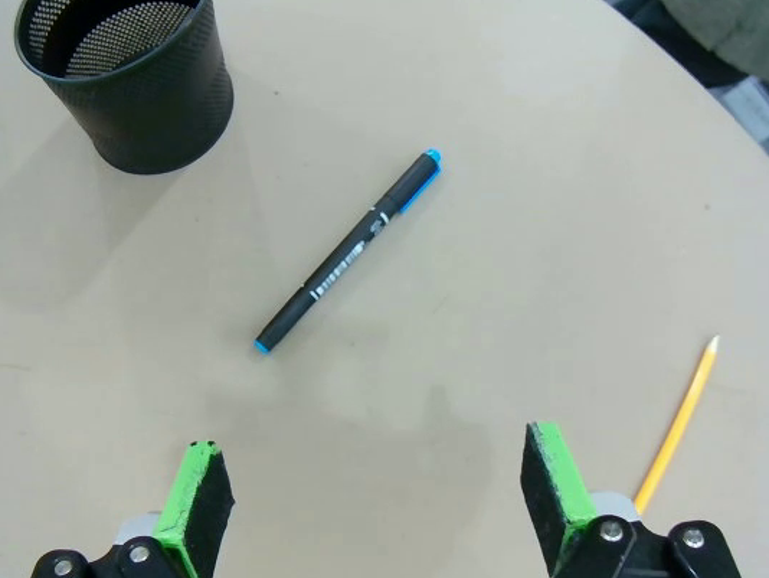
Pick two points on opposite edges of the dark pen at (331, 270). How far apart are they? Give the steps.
Actual span: about 13.1 cm
Opposite edges: (259, 349), (439, 154)
Span in pixels = sqrt((439 - 259)^2 + (349 - 154)^2) = 265 px
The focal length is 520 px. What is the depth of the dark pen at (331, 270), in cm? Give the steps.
Depth = focal length * actual span / span in pixels = 520 * 13.1 / 265 = 25.7 cm
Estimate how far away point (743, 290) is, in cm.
28.7
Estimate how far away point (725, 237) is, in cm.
28.9
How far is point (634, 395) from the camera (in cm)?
26.8
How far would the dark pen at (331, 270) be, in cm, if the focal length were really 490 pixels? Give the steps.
Depth = focal length * actual span / span in pixels = 490 * 13.1 / 265 = 24.2 cm
